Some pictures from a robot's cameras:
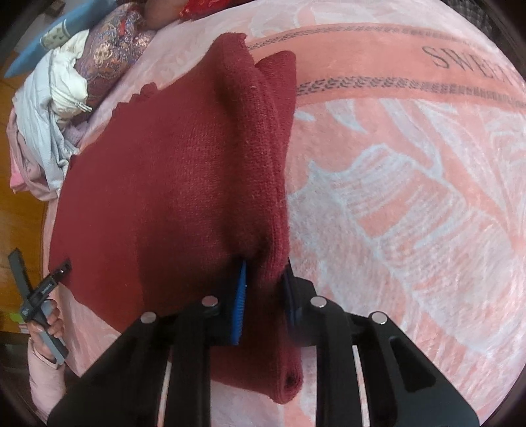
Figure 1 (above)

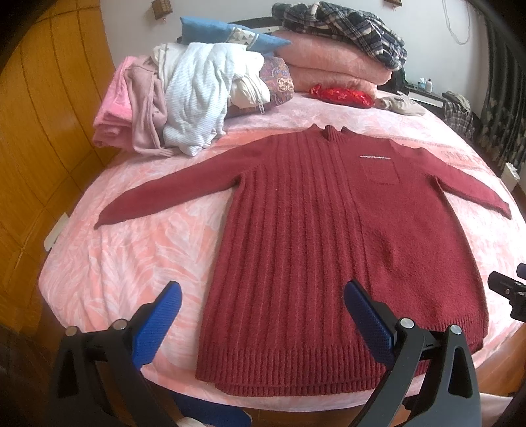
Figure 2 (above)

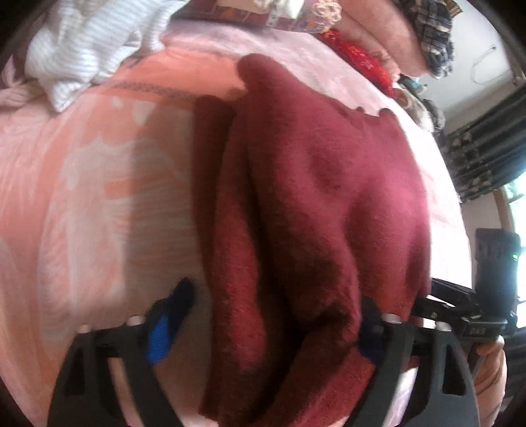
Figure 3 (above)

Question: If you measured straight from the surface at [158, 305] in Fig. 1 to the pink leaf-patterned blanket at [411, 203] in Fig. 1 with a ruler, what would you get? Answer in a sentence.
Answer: I'd say 7.8 inches.

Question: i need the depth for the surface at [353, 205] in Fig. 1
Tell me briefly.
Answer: Close to 4.6 inches.

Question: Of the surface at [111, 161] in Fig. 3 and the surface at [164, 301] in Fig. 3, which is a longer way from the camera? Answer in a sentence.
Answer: The surface at [111, 161] in Fig. 3 is further away.

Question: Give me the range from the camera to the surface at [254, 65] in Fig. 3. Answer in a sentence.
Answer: The depth is 4.2 inches.

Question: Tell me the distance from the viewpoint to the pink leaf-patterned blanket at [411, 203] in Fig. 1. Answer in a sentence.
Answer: It's 4.0 inches away.

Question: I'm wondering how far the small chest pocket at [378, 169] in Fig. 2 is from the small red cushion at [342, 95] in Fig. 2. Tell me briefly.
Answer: Roughly 21.4 inches.

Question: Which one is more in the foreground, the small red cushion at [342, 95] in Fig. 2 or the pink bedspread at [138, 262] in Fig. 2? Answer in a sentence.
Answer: The pink bedspread is closer to the camera.

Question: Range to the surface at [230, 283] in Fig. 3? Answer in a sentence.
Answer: Its depth is about 3.7 inches.

